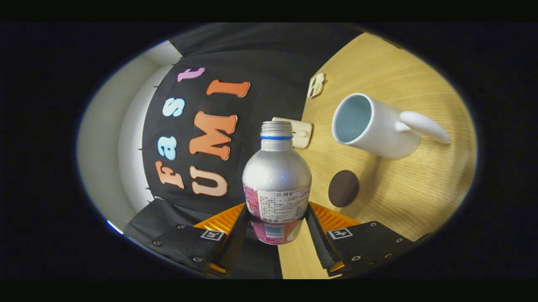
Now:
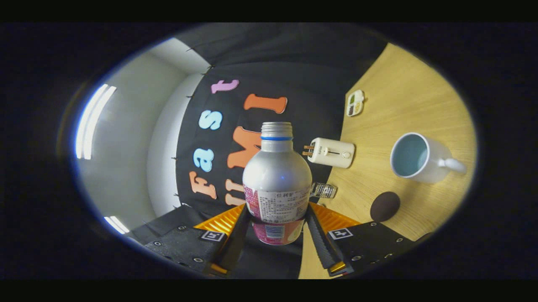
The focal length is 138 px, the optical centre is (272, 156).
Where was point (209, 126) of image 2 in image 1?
[172, 114]
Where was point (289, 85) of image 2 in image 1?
[253, 70]
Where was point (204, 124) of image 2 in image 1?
[167, 112]
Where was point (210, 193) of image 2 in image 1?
[177, 182]
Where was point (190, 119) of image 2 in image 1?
[155, 108]
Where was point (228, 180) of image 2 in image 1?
[191, 167]
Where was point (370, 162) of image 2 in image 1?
[326, 141]
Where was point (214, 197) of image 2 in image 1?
[182, 186]
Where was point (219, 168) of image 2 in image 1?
[182, 155]
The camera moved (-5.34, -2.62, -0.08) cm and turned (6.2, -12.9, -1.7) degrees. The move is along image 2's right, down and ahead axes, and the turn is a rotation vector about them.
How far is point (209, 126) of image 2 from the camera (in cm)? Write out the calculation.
Same point in image 1: (172, 114)
Lens distortion: too large to triangulate
Depth by eye ≈ 95.9 cm
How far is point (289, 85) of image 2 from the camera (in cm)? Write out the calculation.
Same point in image 1: (253, 70)
Lens distortion: too large to triangulate
Depth by eye ≈ 76.9 cm
